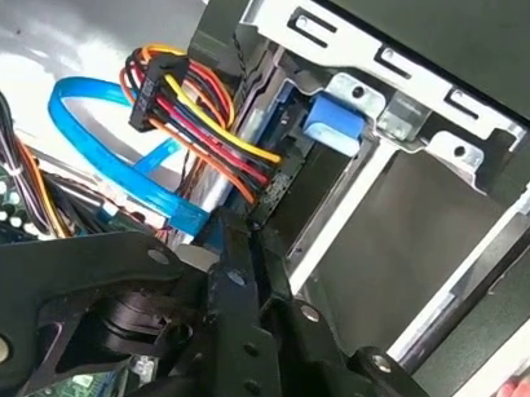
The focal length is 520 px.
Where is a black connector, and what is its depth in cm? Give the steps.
Position in the image: (164, 65)
Opposite edges: (137, 129), (174, 54)
Size in the image = √((174 − 137)² + (129 − 54)²) = 84 px
Actual size ≈ 2.5 cm
Depth = focal length × actual size / size in the image = 520 × 2.5 / 84 = 15.5 cm
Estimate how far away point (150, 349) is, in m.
0.112
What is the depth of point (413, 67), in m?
0.130
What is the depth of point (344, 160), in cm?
15.8
